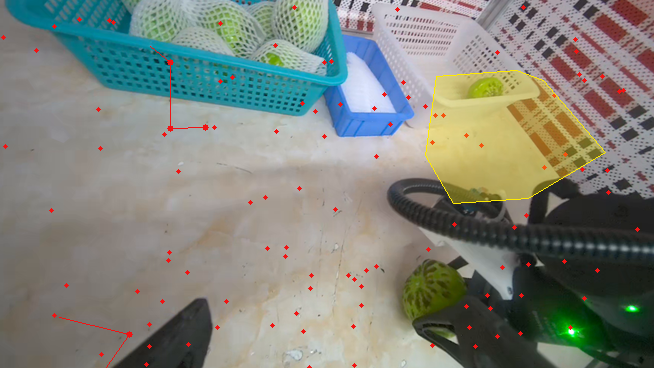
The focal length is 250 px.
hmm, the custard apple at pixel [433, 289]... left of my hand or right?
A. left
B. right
B.
